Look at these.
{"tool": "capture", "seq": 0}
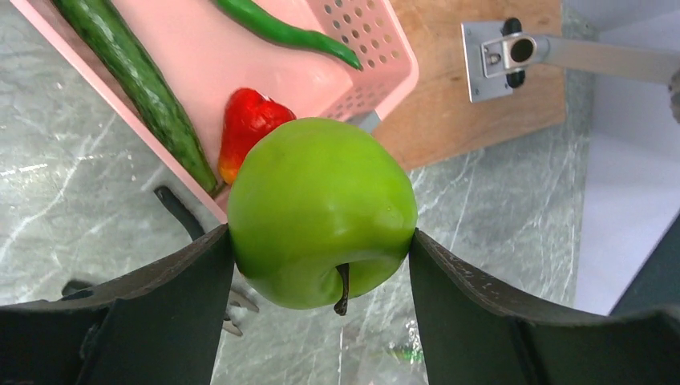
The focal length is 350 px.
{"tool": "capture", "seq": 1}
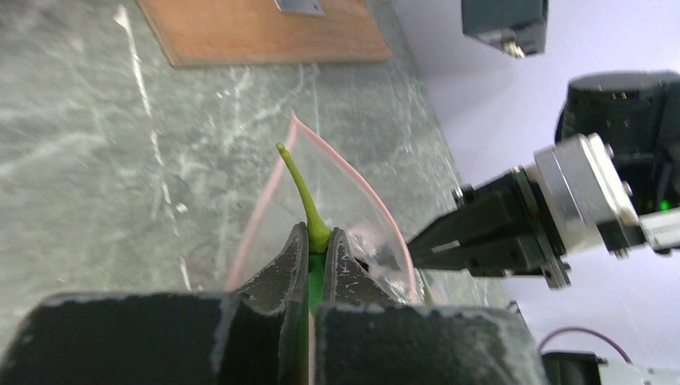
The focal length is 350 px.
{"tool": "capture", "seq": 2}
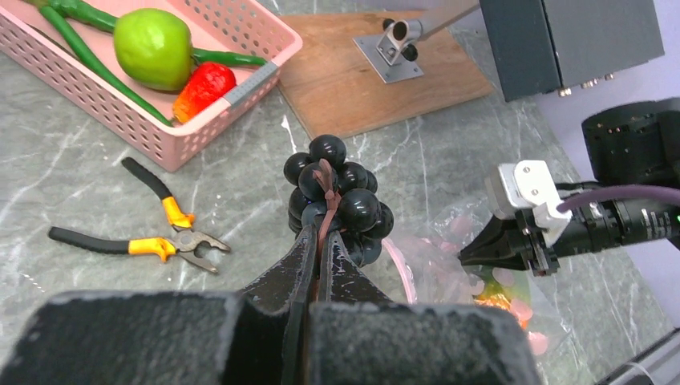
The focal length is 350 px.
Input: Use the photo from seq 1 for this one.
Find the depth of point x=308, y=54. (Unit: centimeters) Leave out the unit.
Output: 43.4
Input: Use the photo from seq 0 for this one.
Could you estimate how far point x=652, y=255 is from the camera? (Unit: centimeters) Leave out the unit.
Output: 22.6
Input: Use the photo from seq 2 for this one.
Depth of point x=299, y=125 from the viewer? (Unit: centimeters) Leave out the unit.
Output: 45.3
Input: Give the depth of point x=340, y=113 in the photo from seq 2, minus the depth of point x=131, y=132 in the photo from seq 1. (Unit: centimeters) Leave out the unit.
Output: 22.4
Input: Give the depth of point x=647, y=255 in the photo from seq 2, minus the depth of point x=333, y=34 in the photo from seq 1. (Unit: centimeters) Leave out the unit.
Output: 11.5
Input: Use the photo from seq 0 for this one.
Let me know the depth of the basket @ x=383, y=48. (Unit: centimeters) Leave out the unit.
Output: 30.1
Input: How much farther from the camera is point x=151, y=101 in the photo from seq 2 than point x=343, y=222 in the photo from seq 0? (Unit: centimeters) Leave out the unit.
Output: 25.8
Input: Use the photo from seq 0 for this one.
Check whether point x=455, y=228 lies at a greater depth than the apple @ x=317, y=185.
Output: yes
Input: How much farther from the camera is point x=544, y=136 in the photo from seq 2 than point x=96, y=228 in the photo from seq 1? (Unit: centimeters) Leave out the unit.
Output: 49.4
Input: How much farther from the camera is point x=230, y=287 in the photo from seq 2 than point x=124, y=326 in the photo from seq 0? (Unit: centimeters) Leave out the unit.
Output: 25.9
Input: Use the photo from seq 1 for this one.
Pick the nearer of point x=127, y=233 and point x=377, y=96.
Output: point x=127, y=233
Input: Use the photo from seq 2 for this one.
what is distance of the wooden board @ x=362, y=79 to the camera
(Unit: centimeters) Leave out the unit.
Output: 52.8
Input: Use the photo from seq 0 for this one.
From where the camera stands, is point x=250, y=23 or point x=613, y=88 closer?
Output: point x=250, y=23
